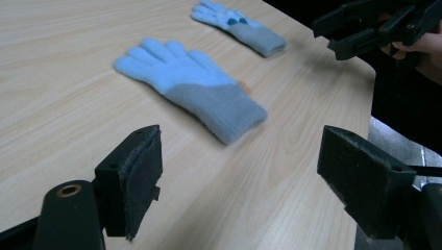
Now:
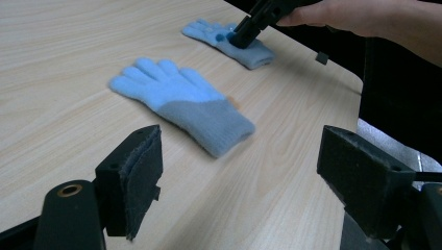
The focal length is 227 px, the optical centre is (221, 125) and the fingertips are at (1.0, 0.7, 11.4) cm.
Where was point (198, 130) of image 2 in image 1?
[208, 115]
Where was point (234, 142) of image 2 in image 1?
[245, 128]
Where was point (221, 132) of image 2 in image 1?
[232, 118]
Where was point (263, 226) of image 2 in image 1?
[276, 217]
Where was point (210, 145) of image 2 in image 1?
[220, 131]
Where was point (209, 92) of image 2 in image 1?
[219, 76]
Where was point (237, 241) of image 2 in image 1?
[249, 232]
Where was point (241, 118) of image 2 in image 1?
[253, 104]
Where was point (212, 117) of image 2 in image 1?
[223, 101]
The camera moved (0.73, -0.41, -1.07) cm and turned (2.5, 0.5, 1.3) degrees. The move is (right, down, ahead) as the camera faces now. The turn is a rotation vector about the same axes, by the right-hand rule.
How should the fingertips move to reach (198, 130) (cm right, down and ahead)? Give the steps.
Same point in image 1: (208, 115)
Lens distortion: small
With the camera's turn undone = (208, 115) rotated by (-2.5, -0.5, -1.3) degrees = (206, 125)
Parallax in x = 206 - 198 = 8 px, too small to triangulate
Estimated depth ≈ 18.0 cm
Right of the camera = (x - centre x) * depth / focal length = (198 - 221) * 18.0 / 227 = -1.8 cm
Down from the camera = (y - centre y) * depth / focal length = (130 - 125) * 18.0 / 227 = 0.4 cm
Offset = (right, down, depth) - fingertips = (-1.8, 0.4, 18.0) - (1.0, 0.7, 11.4) = (-2.8, -0.3, 6.6) cm
If I closed now, would that point be between the fingertips? no
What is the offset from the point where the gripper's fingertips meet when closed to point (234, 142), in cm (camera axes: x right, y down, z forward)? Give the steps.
Same point in image 1: (245, 128)
Lens distortion: small
With the camera's turn undone = (245, 128) rotated by (-2.5, -0.5, -1.3) degrees = (243, 137)
Parallax in x = 243 - 234 = 9 px, too small to triangulate
Estimated depth ≈ 18.7 cm
Right of the camera = (x - centre x) * depth / focal length = (234 - 221) * 18.7 / 227 = 1.1 cm
Down from the camera = (y - centre y) * depth / focal length = (142 - 125) * 18.7 / 227 = 1.4 cm
Offset = (right, down, depth) - fingertips = (1.1, 1.4, 18.7) - (1.0, 0.7, 11.4) = (0.1, 0.7, 7.3) cm
If I closed now, would that point be between the fingertips? no
